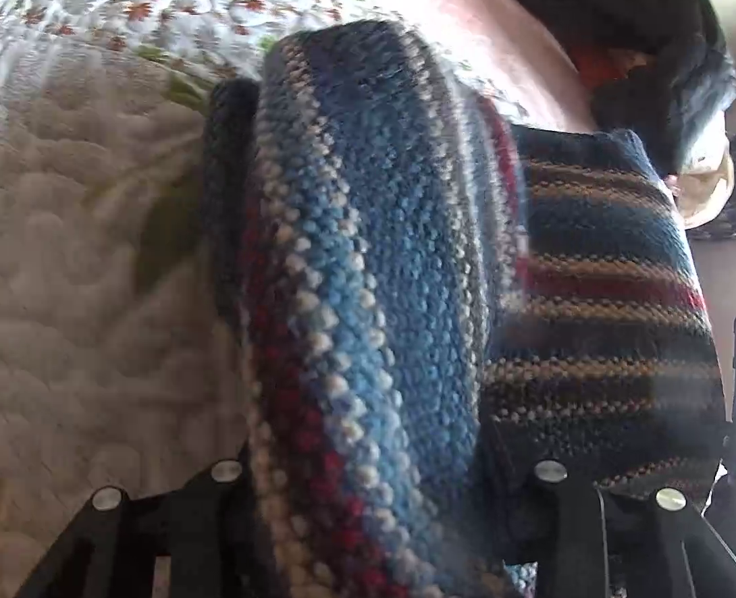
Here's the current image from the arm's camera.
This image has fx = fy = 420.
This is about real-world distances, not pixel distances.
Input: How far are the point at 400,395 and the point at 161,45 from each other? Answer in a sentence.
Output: The distance from the point at 400,395 to the point at 161,45 is 16.4 centimetres.
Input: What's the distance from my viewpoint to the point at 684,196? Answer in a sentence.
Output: The z-distance from the camera to the point at 684,196 is 65.6 centimetres.
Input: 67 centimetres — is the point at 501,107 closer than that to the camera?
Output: yep
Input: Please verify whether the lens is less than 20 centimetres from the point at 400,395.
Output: yep
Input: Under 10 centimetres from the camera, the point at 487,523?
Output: yep
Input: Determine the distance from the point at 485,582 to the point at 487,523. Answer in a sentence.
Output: In the real scene, the point at 485,582 and the point at 487,523 are separated by 1.4 centimetres, point to point.
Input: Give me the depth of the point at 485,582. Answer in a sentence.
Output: In camera coordinates, the point at 485,582 has a depth of 6.9 centimetres.
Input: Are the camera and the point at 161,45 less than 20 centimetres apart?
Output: yep
